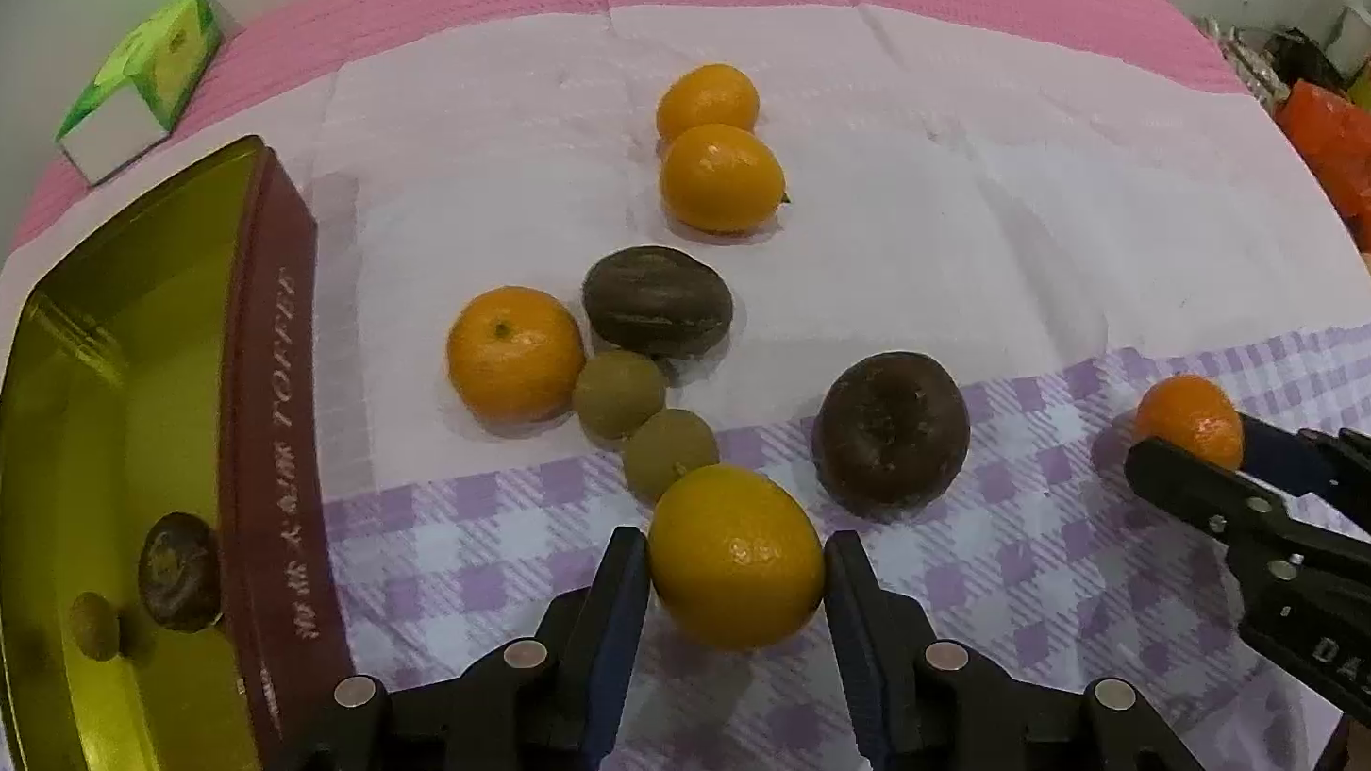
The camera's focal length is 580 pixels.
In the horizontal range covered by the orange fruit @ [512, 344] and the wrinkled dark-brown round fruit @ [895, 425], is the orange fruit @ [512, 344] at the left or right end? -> Left.
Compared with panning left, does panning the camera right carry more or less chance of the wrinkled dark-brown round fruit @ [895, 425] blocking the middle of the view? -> More.
